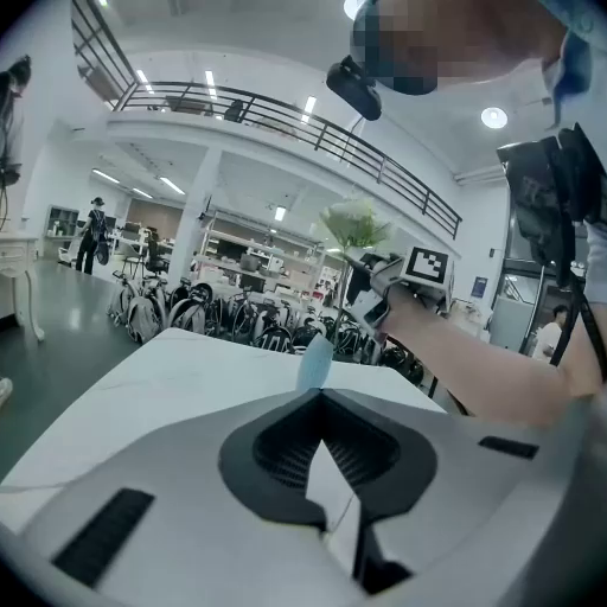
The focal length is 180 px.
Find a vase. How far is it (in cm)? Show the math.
Position in the image: (317, 362)
Opposite edges: (301, 360), (329, 370)
Size in pixels = √((329 − 301)² + (370 − 360)²) = 30 px
True size ≈ 5.5 cm
Depth = focal length × true size / size in pixels = 180 × 5.5 / 30 = 33.0 cm
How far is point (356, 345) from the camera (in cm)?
248.2
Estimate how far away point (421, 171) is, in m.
3.060
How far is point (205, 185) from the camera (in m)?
1.922
